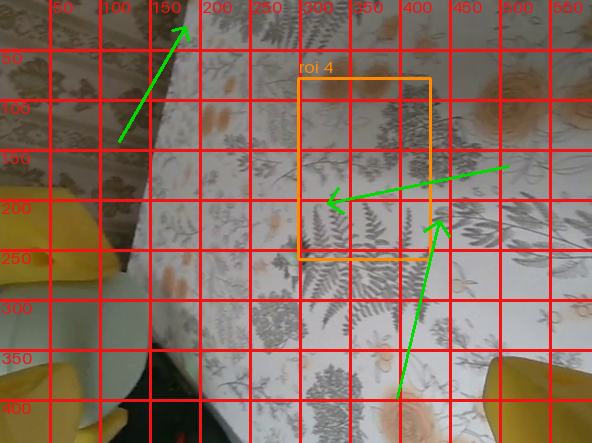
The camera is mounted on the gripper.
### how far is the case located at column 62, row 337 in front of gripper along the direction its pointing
10 millimetres

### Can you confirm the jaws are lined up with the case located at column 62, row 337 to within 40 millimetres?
nope

